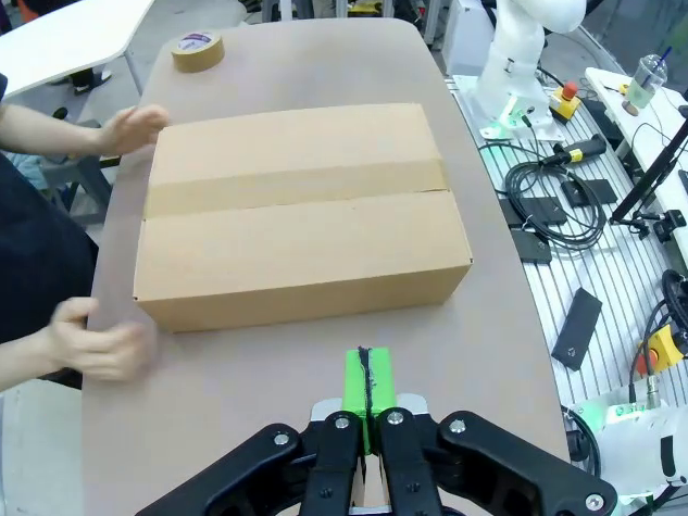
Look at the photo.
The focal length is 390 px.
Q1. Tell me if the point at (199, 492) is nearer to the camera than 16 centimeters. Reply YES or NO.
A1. YES

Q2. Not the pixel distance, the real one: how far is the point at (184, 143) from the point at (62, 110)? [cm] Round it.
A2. 120 centimeters

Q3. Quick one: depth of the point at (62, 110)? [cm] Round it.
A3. 116 centimeters from the camera.

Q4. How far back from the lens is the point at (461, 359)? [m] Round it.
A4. Estimated at 0.44 meters.

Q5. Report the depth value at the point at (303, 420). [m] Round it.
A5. About 0.40 meters from the camera.

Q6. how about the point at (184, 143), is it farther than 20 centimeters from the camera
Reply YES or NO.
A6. YES

